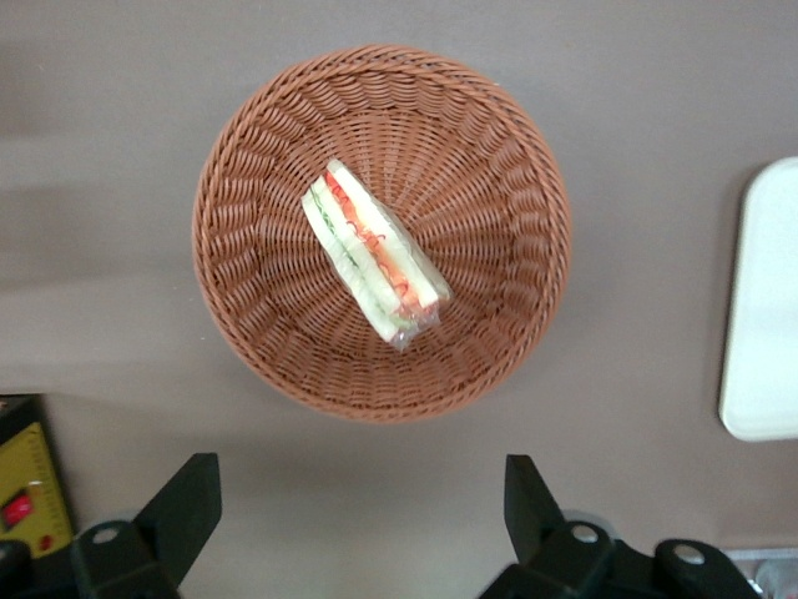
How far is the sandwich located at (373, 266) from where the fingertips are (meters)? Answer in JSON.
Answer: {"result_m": 0.184}
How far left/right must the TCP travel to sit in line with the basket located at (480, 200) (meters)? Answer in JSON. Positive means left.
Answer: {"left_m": -0.079}
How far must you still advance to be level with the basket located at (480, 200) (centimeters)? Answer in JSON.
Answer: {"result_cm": 25.8}
